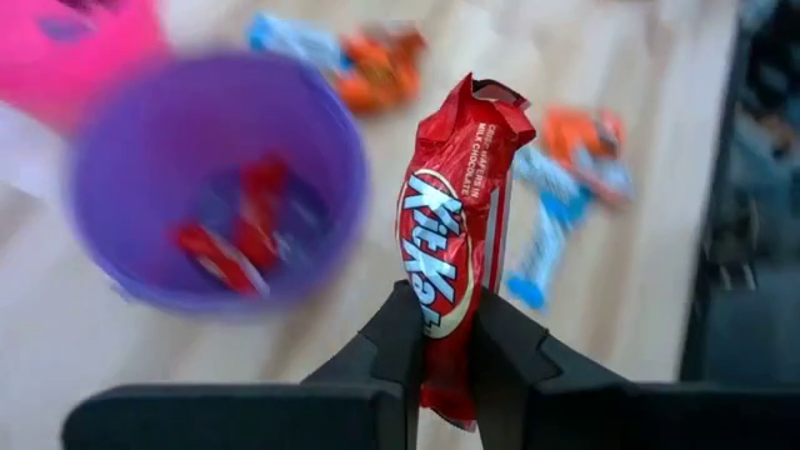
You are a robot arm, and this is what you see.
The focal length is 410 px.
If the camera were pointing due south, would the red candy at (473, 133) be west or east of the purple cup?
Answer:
west
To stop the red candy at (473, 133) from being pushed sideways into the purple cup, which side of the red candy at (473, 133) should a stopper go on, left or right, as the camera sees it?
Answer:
left
